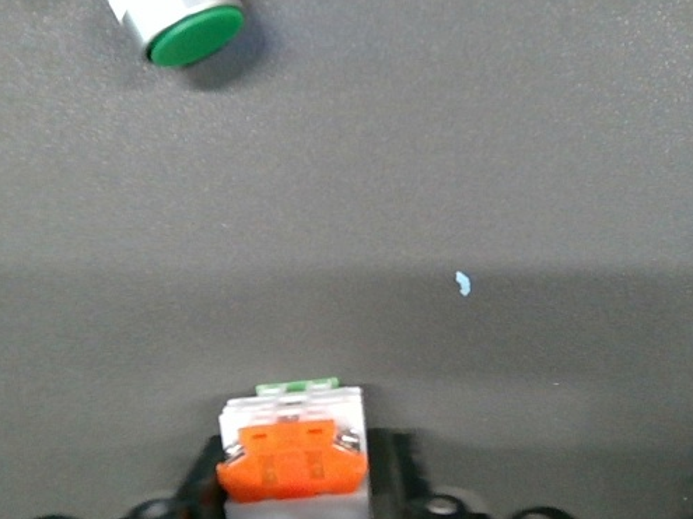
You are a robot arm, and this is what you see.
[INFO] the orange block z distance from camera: 131 mm
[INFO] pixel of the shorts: no shorts in this image
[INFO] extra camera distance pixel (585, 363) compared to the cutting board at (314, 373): not in this picture
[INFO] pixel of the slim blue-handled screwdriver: slim blue-handled screwdriver not visible
